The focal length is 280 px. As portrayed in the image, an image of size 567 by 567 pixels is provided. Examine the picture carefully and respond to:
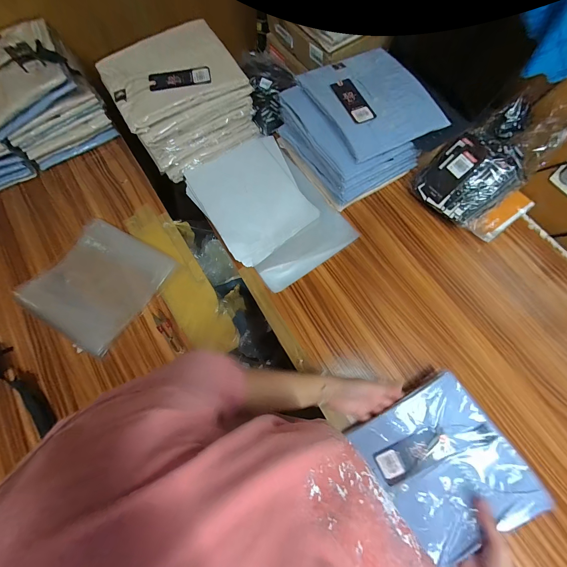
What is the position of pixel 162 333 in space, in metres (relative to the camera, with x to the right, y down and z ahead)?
(-0.246, 0.101, 0.567)

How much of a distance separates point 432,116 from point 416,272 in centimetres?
31.0

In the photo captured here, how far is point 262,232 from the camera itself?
619 millimetres

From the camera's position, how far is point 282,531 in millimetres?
153

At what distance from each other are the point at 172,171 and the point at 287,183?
276mm

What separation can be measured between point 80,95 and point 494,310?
1049 mm

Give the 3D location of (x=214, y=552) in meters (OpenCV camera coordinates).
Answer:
(-0.031, 0.121, 0.125)

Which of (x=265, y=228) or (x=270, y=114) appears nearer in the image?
(x=265, y=228)

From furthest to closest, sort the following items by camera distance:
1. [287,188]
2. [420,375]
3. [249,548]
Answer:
[287,188] → [420,375] → [249,548]

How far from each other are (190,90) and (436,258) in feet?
2.006

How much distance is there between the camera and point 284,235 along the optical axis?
24.44 inches

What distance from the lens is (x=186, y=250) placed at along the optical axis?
627 millimetres

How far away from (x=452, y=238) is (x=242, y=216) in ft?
1.535

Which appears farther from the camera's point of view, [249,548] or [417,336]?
[417,336]

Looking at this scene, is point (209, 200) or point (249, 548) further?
point (209, 200)

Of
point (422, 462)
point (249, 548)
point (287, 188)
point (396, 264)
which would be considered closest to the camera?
point (249, 548)

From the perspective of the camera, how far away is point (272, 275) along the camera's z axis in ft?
1.952

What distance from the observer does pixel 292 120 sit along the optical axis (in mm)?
606

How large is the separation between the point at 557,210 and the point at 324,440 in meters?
0.701

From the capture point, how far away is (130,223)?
666mm

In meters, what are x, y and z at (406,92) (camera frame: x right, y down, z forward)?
(0.249, -0.386, 0.562)

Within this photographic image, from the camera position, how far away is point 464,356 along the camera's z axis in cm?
53.0

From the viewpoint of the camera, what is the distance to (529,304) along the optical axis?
1.842 ft
